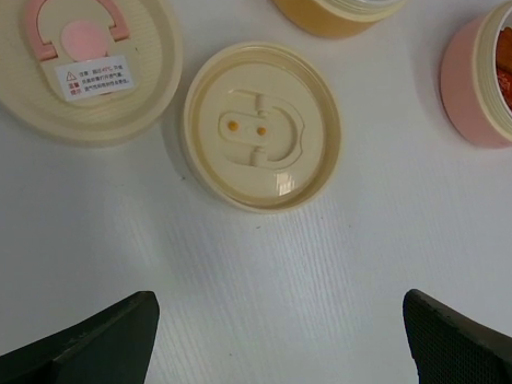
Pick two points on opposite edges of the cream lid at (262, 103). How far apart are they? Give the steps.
Actual span: about 11.5 cm
Edge pixels: (262, 43), (262, 211)
Apparent span = 211 - 43 = 168 px
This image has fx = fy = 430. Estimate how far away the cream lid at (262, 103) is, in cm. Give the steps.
Distance from the camera = focal length * actual span / apparent span = 430 * 11.5 / 168 = 29.4 cm
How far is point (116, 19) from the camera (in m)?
0.25
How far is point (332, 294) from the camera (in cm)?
33.4
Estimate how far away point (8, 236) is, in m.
0.25
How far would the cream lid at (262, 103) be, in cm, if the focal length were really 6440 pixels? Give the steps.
Distance from the camera = focal length * actual span / apparent span = 6440 * 11.5 / 168 = 440.8 cm
